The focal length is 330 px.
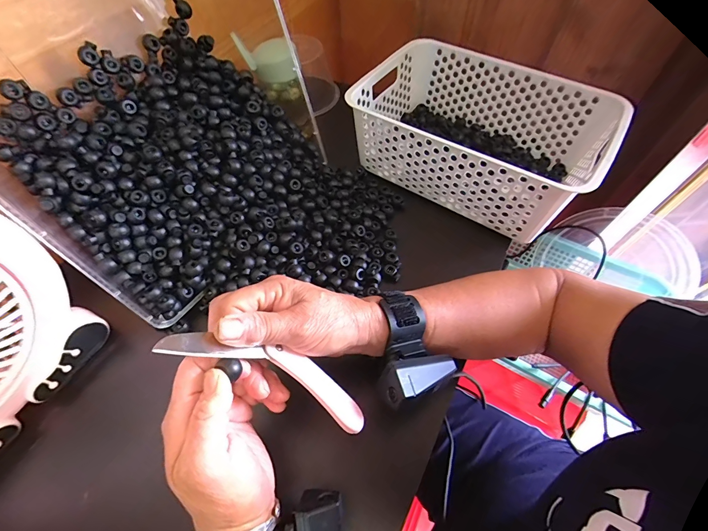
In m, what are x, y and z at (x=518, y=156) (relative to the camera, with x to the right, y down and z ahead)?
(0.251, -0.166, 0.506)

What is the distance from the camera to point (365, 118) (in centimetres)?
42.7

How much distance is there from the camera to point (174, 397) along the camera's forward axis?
218 millimetres

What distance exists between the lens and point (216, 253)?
391mm

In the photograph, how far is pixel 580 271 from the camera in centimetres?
67.0

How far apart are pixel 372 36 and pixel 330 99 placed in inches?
11.91

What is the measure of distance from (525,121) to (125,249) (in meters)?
0.556

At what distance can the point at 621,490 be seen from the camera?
0.217m

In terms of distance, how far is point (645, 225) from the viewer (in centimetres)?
58.6

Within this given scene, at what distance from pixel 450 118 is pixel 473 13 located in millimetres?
156

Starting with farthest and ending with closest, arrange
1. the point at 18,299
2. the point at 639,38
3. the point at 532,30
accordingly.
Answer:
the point at 532,30, the point at 639,38, the point at 18,299

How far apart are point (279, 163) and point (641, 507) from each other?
44.8cm

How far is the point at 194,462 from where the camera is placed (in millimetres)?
192

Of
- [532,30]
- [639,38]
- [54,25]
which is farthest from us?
[532,30]

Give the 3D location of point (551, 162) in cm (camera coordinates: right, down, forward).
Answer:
(29.9, -15.5, 50.4)

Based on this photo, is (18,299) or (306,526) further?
(18,299)

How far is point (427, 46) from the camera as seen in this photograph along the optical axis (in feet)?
1.665

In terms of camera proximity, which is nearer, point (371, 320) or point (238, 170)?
point (371, 320)

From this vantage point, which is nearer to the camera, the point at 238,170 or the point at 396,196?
the point at 238,170

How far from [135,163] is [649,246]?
0.825m

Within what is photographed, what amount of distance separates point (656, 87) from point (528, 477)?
574mm

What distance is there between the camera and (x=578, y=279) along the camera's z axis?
319 millimetres

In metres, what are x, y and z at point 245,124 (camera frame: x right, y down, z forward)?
(-0.133, -0.173, 0.408)
